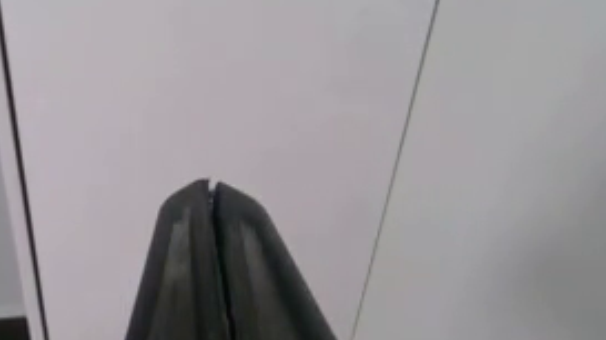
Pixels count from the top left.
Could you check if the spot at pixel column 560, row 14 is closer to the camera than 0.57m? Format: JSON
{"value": true}
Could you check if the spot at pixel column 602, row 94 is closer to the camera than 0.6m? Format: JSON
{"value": true}
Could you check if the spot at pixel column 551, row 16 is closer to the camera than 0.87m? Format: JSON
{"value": true}
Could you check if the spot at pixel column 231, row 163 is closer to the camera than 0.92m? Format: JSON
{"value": true}
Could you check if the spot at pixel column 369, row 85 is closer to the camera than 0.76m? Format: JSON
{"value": true}
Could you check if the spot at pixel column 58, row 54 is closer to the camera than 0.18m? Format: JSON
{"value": false}
